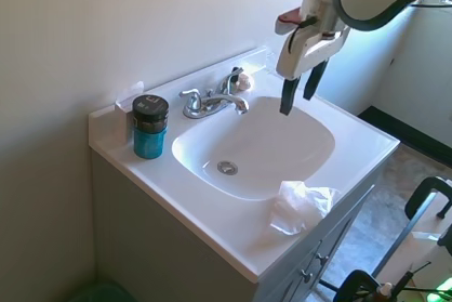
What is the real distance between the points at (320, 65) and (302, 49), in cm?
14.9
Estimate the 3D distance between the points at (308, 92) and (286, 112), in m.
0.09
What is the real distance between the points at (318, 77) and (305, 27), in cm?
17.0
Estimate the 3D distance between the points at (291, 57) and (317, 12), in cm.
8.4
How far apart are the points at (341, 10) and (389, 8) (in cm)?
6.5
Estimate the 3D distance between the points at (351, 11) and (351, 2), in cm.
1.2
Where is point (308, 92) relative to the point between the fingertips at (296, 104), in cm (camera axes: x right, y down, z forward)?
2.8, -2.7, 1.5
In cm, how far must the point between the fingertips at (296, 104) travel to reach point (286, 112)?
4.8
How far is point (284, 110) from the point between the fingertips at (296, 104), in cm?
4.8
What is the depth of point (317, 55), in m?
0.77
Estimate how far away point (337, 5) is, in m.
0.61
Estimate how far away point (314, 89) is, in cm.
87.3
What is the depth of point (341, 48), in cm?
84.0
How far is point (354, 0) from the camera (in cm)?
58.2
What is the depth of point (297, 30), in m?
0.69
